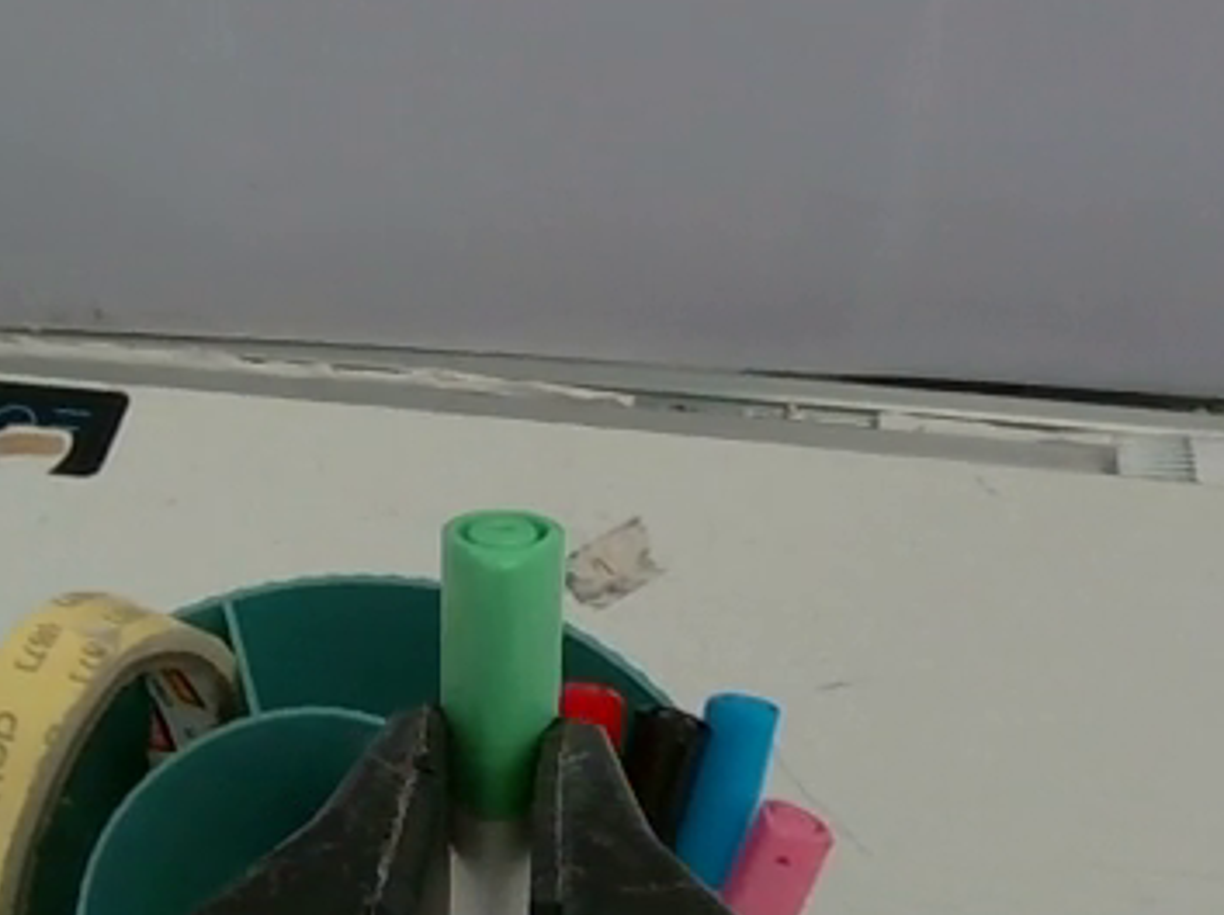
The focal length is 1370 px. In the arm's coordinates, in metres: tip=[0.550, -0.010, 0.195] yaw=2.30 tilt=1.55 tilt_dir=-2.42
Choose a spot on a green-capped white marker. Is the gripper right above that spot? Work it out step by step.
Green-capped white marker: pixel (497, 625)
Where the gripper would land: (504, 751)
Offset right in the image ≈ 0.000 m
Offset up in the image ≈ 0.008 m
Image right, in the arm's axes = (cos(yaw), sin(yaw)) = (cos(2.30), sin(2.30)) = (-0.666, 0.746)
Image up, in the arm's axes = (-sin(yaw), cos(yaw)) = (-0.746, -0.666)
Move = offset right * image right + offset up * image up = 0.000 * (-0.666, 0.746) + 0.008 * (-0.746, -0.666) = (-0.006, -0.005) m
Target = tip + move = (0.550, -0.010) + (-0.006, -0.005) = (0.544, -0.015) m
Length of the move = sqrt((-0.006)^2 + (-0.005)^2) = 0.008 m
Lined up (within 0.02 m)? 0.008 < 0.02, so yes
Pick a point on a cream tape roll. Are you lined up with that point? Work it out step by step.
Cream tape roll: pixel (26, 760)
Where the gripper would land: (504, 751)
Offset right in the image ≈ -0.073 m
Offset up in the image ≈ 0.026 m
Image right, in the arm's axes = (cos(yaw), sin(yaw)) = (cos(2.30), sin(2.30)) = (-0.666, 0.746)
Image up, in the arm's axes = (-sin(yaw), cos(yaw)) = (-0.746, -0.666)
Move = offset right * image right + offset up * image up = -0.073 * (-0.666, 0.746) + 0.026 * (-0.746, -0.666) = (0.029, -0.072) m
Target = tip + move = (0.550, -0.010) + (0.029, -0.072) = (0.579, -0.082) m
Length of the move = sqrt(0.029^2 + (-0.072)^2) = 0.078 m
Lined up (within 0.02 m)? 0.078 >= 0.02, so no
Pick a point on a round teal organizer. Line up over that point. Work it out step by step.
Round teal organizer: pixel (275, 611)
Where the gripper would land: (504, 751)
Offset right in the image ≈ -0.048 m
Offset up in the image ≈ 0.079 m
Image right, in the arm's axes = (cos(yaw), sin(yaw)) = (cos(2.30), sin(2.30)) = (-0.666, 0.746)
Image up, in the arm's axes = (-sin(yaw), cos(yaw)) = (-0.746, -0.666)
Move = offset right * image right + offset up * image up = -0.048 * (-0.666, 0.746) + 0.079 * (-0.746, -0.666) = (-0.027, -0.088) m
Target = tip + move = (0.550, -0.010) + (-0.027, -0.088) = (0.523, -0.098) m
Length of the move = sqrt((-0.027)^2 + (-0.088)^2) = 0.092 m
Lined up before moving (within 0.02 m)? 0.092 >= 0.02, so no
